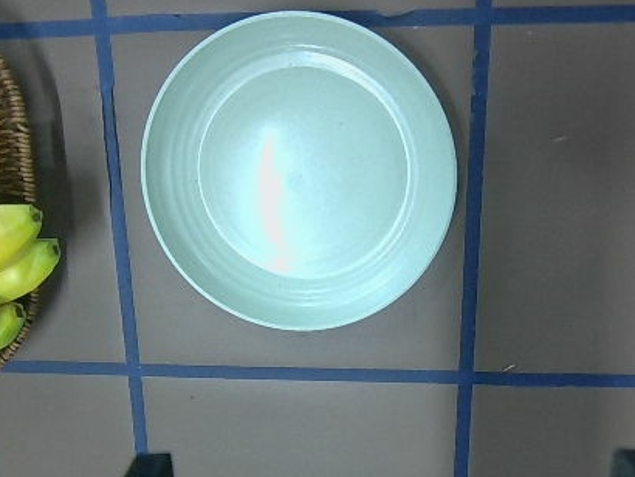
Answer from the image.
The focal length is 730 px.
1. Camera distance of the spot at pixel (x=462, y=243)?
About 47.7 centimetres.
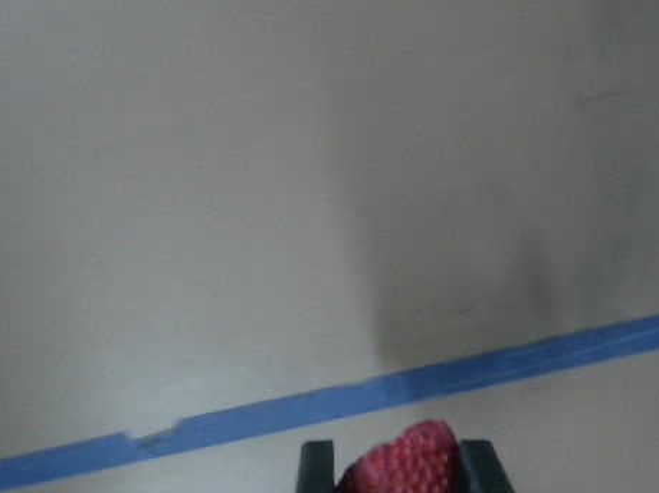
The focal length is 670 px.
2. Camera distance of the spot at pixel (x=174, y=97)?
About 20.6 centimetres.
